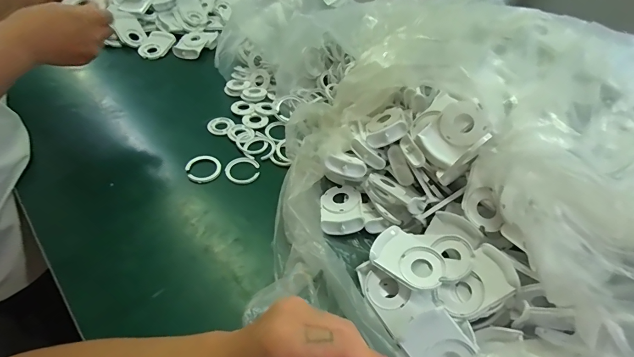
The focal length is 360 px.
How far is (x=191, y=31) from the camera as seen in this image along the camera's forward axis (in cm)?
81.5

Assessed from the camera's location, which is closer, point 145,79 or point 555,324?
point 555,324

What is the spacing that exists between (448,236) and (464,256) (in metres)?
0.029

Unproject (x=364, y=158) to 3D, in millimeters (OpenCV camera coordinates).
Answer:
(67, -28, 493)

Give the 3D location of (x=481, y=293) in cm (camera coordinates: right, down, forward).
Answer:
(17.2, 12.1, 37.2)

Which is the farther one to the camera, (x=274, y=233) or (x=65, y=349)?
(x=274, y=233)

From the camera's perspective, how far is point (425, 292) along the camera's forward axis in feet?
1.316

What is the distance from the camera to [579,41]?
18.29 inches

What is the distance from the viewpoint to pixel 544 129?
0.368 meters

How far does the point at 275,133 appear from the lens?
62.2cm

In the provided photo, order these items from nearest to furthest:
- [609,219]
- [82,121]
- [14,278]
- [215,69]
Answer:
[609,219] → [14,278] → [82,121] → [215,69]

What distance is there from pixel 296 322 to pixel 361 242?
248 mm

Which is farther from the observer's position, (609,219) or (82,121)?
(82,121)

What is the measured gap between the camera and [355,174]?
49.2 cm

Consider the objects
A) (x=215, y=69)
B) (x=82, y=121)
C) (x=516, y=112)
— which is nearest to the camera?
(x=516, y=112)

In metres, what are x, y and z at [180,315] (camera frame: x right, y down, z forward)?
(-0.157, 0.159, 0.410)

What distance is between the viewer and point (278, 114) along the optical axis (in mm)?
642

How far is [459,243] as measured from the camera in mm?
409

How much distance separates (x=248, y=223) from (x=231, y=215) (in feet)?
0.091

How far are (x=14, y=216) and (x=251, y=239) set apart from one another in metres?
0.335

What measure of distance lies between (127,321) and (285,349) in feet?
0.859

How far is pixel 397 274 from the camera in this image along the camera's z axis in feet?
1.321

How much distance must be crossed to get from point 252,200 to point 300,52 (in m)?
0.291
